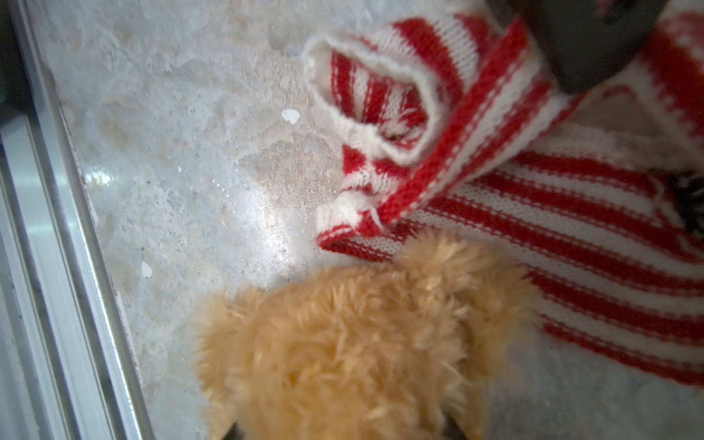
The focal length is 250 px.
Which has the larger distance to the camera, the sweater at 533,213 or the spot at pixel 297,44?
spot at pixel 297,44
Quick one: the spot at pixel 483,211 or the spot at pixel 182,102, which is farther out from the camera?
spot at pixel 182,102
distance camera the spot at pixel 204,48
Answer in inches.
5.2
Next: the spot at pixel 362,204 or the spot at pixel 141,303, which is closer to the camera?
spot at pixel 362,204
The sweater at 533,213 and the spot at pixel 182,102: distance (inches)?
7.0
